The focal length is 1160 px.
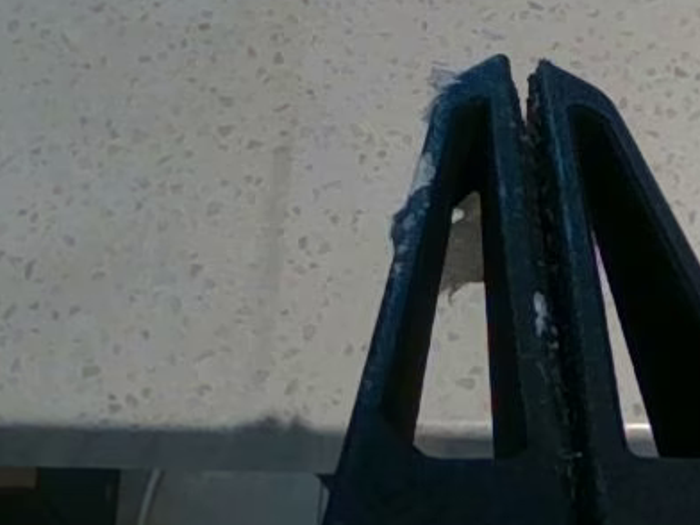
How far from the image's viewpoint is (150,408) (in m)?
0.290

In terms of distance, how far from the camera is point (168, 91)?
33.0 cm

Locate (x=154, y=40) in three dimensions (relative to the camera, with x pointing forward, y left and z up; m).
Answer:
(0.339, 0.058, 0.066)

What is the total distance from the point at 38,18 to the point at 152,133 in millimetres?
56

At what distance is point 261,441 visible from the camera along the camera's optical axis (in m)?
0.289

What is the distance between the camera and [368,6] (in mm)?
340

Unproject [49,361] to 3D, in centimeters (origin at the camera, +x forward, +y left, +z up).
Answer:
(29.7, 7.5, -2.4)

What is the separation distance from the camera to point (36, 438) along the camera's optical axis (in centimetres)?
29.4

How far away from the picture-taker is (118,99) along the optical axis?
330 millimetres

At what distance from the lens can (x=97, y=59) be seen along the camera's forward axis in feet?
1.104

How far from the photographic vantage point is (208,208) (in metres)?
0.314

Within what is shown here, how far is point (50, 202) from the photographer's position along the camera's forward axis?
317mm

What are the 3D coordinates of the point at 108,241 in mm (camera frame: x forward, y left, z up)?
(311, 64, 6)

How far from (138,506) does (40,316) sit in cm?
90.2
